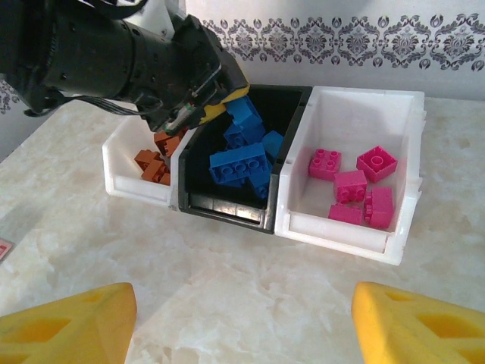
**Is the gripper's horizontal pixel coordinate larger or smaller than the pink brick seen at (x=349, y=183)'s, when x is measured from the left edge of the camera image?
a: smaller
b: larger**
a

**A stop to keep the magenta pink lego seen at (x=341, y=212) from being dragged toward the gripper should go on which side of the magenta pink lego seen at (x=341, y=212), right or left, in the camera's view?
a: right
b: left**
b

**Imagine wiping the image blank with a sideways stroke beginning at the right border. Does the magenta pink lego seen at (x=341, y=212) vanish ahead of the centre point?
a: no
b: yes**
b

**If someone looks at a mirrored copy of this photo, which side, right or left, should they search for the pink brick seen at (x=349, y=183)?
a: left
b: right**
a

